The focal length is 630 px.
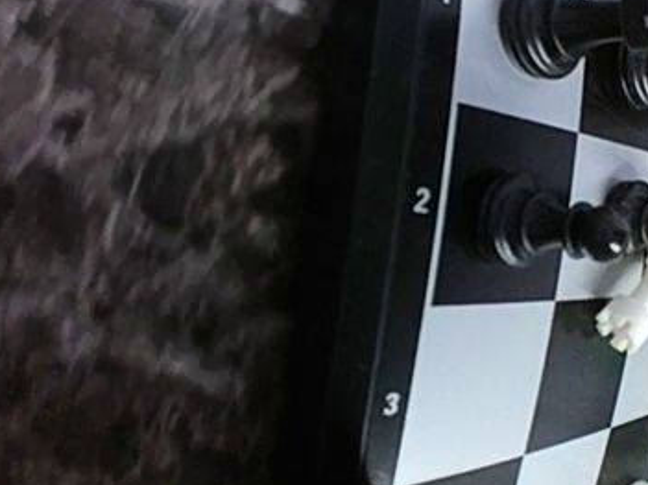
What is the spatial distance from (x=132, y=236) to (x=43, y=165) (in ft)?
0.05

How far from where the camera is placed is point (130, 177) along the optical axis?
8.6 cm

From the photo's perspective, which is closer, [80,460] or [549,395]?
[80,460]

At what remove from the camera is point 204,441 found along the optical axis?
3.92 inches

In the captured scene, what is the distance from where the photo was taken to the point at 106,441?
0.298 feet

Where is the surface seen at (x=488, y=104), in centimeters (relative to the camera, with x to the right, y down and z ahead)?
(2.7, -2.3, 10.1)

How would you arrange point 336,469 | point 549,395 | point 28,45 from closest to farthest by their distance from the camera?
point 28,45 → point 336,469 → point 549,395

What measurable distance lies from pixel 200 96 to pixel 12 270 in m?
0.04

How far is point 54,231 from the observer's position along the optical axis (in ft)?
0.27

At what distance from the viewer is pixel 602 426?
5.25 inches

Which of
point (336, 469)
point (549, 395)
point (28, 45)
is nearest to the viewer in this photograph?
point (28, 45)

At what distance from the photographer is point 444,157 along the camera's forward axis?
0.319ft

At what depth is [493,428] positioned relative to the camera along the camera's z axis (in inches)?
4.42

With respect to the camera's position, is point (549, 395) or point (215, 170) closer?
point (215, 170)

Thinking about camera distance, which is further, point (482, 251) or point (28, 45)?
point (482, 251)

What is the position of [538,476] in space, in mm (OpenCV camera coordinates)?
(45, 50, 122)

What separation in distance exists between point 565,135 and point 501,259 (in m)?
0.03

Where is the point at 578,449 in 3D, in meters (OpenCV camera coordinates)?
(0.056, 0.047, 0.129)

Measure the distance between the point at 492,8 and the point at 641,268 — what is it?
6.9 cm

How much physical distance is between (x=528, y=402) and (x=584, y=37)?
69 millimetres

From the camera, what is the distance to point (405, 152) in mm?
93

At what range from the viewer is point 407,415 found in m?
0.10
